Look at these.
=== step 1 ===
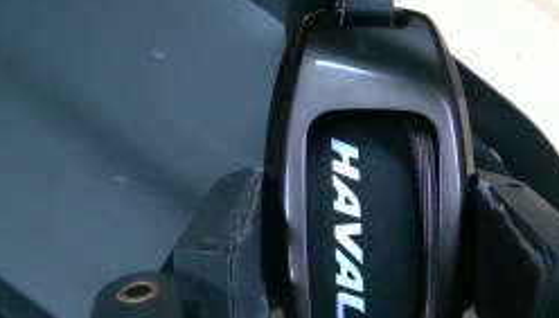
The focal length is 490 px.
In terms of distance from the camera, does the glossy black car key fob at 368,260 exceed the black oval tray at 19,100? No.
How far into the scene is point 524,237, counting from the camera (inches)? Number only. 2.8
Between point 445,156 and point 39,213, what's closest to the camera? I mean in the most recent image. point 445,156
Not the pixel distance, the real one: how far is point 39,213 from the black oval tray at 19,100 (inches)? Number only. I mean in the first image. 1.6
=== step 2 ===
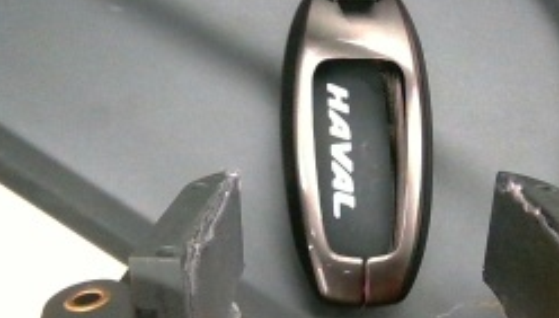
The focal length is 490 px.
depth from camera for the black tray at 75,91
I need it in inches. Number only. 6.2
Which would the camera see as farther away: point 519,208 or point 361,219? point 361,219
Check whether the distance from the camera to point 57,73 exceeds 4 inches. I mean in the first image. Yes.
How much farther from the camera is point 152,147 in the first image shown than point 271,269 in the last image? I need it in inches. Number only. 1.2
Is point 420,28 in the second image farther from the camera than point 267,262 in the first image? Yes.
